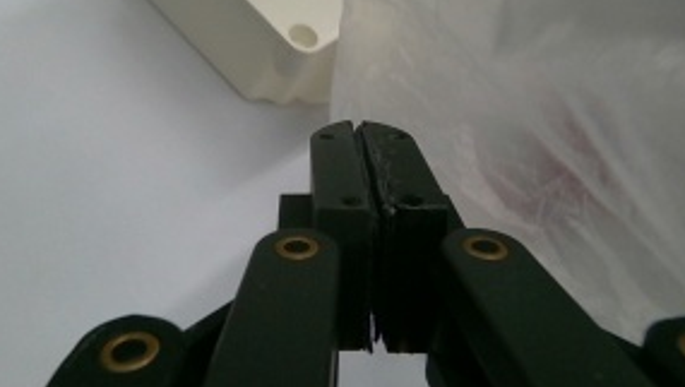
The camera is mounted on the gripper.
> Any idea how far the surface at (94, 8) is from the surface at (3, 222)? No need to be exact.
around 146 mm
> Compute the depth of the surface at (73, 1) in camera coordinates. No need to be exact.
around 306 mm
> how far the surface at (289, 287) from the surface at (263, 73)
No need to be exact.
around 240 mm
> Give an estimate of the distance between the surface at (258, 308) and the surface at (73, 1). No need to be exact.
around 319 mm
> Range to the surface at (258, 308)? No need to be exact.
around 63 mm
